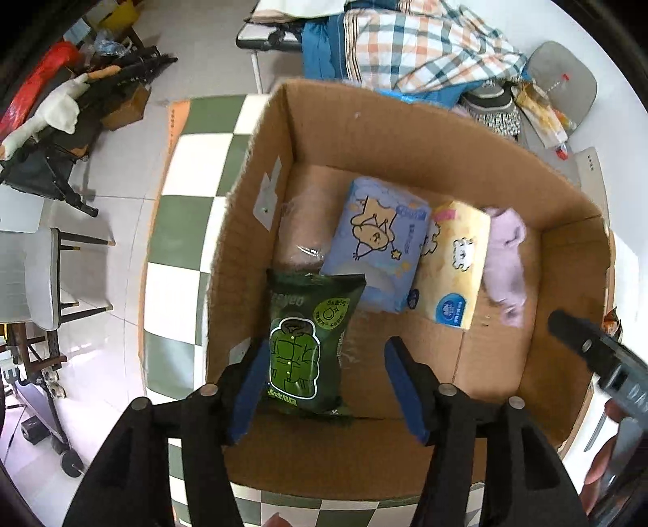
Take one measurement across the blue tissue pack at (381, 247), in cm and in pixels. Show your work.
Real size ≈ 6.7 cm
Edge pixels: (335, 231), (418, 261)
Apparent size = sqrt((418 - 335)^2 + (261 - 231)^2) = 88 px
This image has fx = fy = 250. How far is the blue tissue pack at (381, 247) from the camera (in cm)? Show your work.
Depth = focal length * real size / apparent size = 250 * 6.7 / 88 = 19.0 cm
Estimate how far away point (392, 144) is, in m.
0.16
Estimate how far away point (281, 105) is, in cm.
12.7
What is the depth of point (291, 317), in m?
0.16
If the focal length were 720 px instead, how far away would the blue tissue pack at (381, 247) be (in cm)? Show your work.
Depth = focal length * real size / apparent size = 720 * 6.7 / 88 = 54.8 cm
